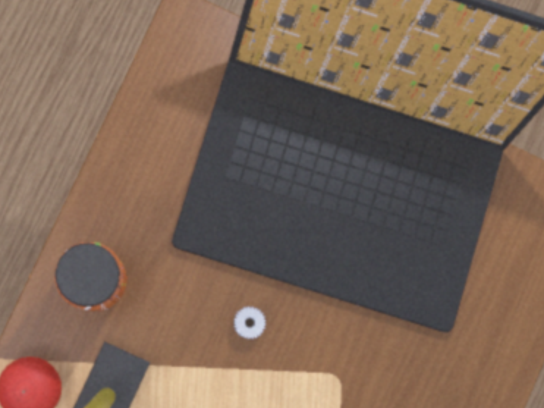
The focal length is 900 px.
### What's the camera depth reading for the spot at pixel (241,310)? Round it.
Somewhere near 39 inches.

### Tell me how far into the scene the spot at pixel (235,0) sits, measured from the camera. Round it.
It's roughly 69 inches from the lens.

### The gear at pixel (254,317) is how far from the camera? Round it.
It's roughly 39 inches from the lens.

